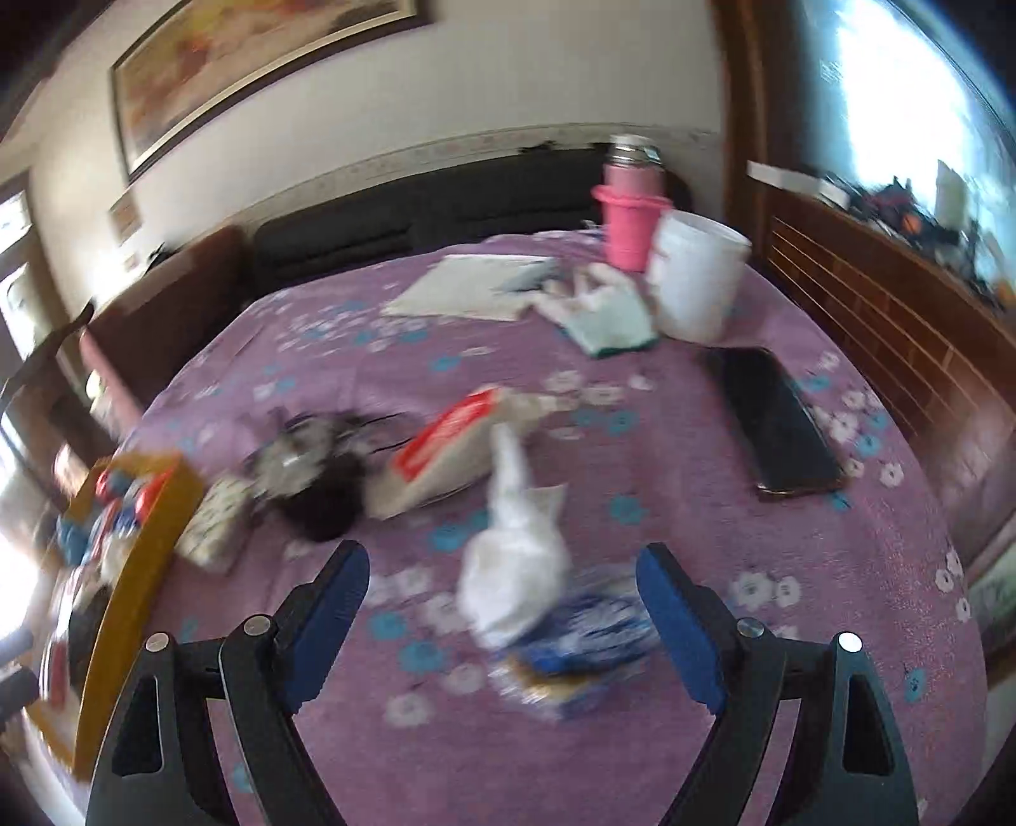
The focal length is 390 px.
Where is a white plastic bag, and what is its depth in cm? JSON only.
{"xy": [516, 563], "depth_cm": 16.4}
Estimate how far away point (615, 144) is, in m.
0.36
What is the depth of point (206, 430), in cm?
34.2
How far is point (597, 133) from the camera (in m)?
1.20
